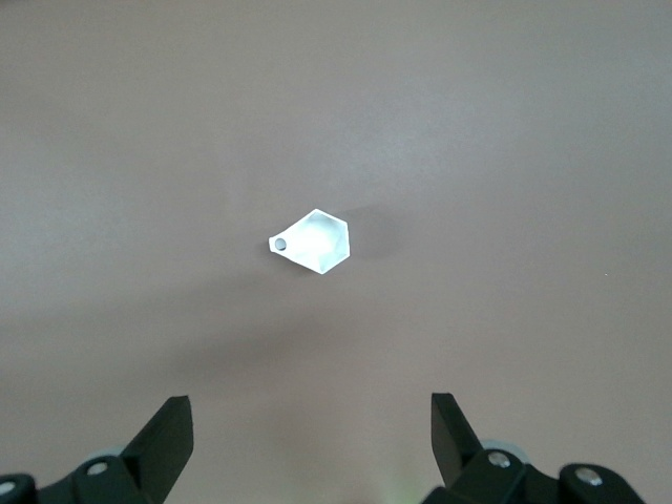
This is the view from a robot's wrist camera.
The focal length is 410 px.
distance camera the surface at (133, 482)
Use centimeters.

10.3 centimeters

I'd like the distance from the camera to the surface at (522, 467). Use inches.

4.0 inches

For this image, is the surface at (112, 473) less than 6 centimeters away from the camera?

no

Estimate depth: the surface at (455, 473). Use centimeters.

11.7 centimeters

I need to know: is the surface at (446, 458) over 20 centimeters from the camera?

no

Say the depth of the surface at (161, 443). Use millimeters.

127 millimeters

